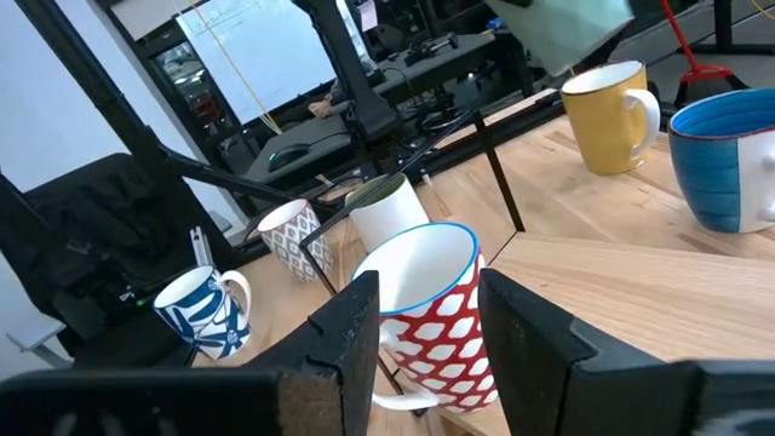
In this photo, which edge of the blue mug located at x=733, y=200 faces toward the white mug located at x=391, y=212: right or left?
left

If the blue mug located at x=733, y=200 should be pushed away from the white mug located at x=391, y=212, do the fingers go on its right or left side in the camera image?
left

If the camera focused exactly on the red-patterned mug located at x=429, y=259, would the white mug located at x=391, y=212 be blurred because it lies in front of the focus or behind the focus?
behind the focus

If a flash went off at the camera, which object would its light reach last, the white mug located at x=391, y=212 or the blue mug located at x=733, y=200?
the white mug

